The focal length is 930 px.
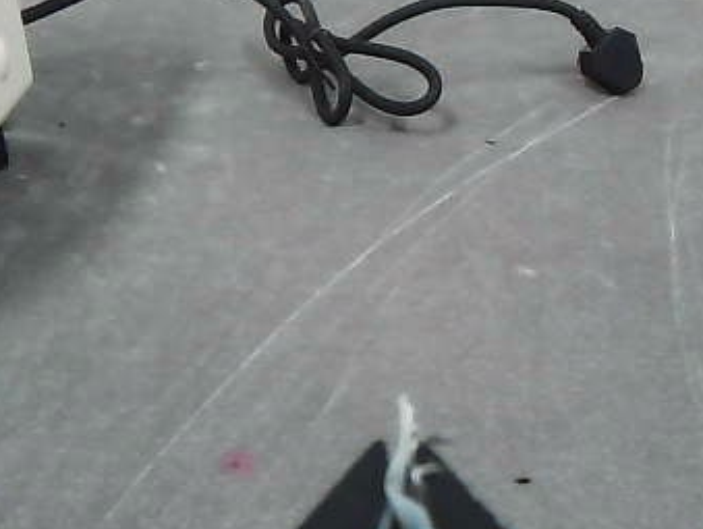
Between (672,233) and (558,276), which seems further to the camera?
(672,233)

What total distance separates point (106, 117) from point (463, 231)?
0.216 metres

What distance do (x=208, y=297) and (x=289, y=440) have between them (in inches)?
3.49

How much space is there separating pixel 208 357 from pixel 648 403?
0.502ft

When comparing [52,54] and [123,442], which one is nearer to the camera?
[123,442]

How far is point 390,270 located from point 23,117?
0.241m

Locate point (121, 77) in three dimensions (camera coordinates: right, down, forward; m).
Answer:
(-0.134, -0.109, 0.558)

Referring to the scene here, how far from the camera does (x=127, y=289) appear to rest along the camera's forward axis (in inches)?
14.51

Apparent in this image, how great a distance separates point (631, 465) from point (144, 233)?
0.740ft

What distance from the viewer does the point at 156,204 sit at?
42.8 cm

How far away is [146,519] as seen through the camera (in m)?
0.268

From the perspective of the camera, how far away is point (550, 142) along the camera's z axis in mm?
494

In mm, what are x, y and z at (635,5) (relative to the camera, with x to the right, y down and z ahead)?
(214, -195, 699)

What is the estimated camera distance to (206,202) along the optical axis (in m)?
0.431

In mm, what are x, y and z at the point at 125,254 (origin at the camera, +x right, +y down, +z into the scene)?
(-93, -4, 392)

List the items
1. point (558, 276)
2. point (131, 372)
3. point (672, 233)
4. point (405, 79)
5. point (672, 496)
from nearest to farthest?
point (672, 496) → point (131, 372) → point (558, 276) → point (672, 233) → point (405, 79)

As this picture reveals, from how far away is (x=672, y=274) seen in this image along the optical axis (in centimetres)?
38.1

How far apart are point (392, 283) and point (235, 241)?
0.240 ft

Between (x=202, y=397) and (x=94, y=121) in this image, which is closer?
(x=202, y=397)

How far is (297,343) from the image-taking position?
34.1 cm

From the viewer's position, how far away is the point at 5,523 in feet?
0.877

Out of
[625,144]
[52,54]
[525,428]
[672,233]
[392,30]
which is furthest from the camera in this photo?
[392,30]

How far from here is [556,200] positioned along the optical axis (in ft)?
1.435
